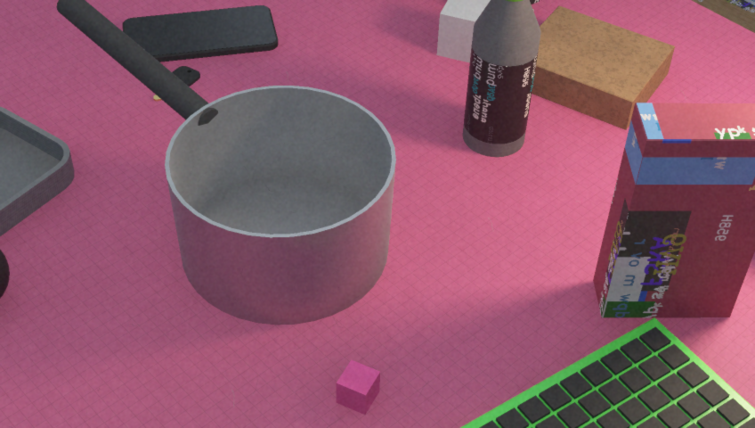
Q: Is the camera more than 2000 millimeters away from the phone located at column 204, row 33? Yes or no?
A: No
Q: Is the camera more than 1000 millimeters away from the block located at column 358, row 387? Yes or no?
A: No
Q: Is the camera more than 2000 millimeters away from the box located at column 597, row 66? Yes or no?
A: No
